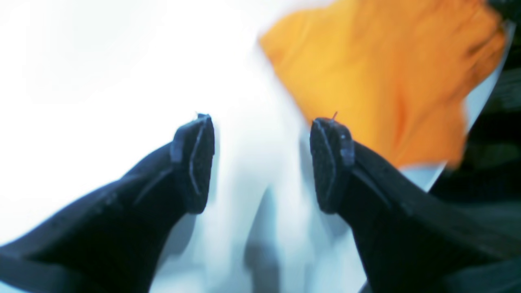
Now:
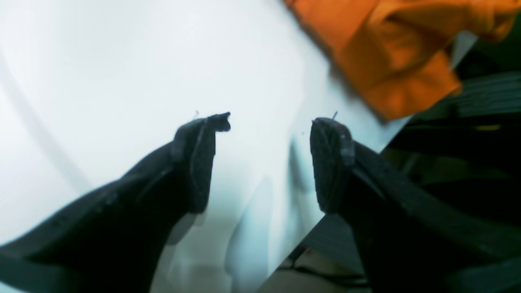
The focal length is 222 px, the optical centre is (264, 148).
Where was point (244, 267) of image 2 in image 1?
out of view
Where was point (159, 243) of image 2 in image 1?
on the gripper
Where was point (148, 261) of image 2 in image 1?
on the gripper
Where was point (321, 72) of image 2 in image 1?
[301, 213]
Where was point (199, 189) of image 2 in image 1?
on the gripper
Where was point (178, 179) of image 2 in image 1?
on the gripper
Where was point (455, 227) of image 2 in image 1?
on the gripper
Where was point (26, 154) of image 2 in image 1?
out of view
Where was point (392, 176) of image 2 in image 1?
on the gripper
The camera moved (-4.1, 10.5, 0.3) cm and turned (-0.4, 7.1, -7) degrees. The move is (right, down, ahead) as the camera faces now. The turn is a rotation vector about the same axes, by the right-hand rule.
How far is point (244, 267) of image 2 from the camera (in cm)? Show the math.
In image 1: out of view, so can't triangulate
Depth ≈ 12.9 cm
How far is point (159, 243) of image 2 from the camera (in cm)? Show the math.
In image 1: it moves with the camera, so can't triangulate
Depth ≈ 7.6 cm
